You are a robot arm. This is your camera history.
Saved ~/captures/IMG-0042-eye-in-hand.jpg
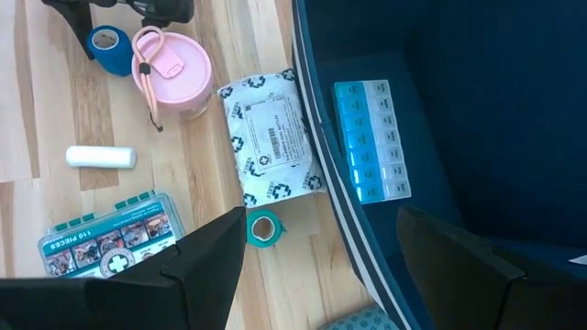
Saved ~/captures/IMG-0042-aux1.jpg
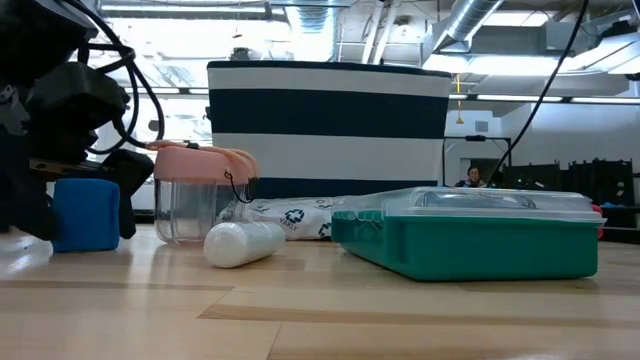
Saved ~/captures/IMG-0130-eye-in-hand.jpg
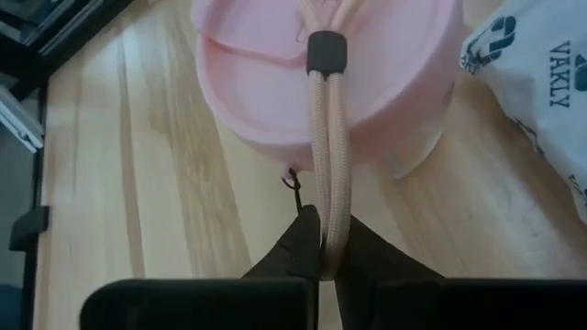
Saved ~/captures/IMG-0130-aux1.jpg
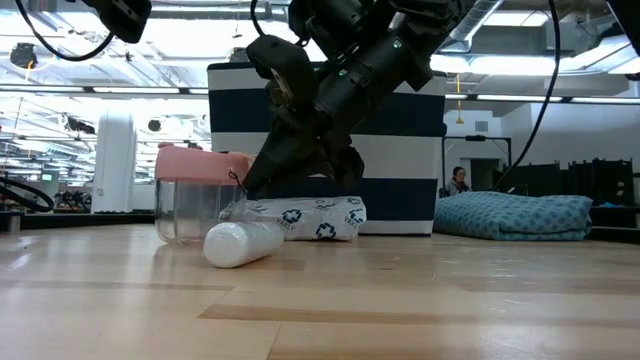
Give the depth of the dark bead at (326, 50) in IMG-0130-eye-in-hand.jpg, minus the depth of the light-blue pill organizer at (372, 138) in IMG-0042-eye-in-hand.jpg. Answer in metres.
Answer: -0.356
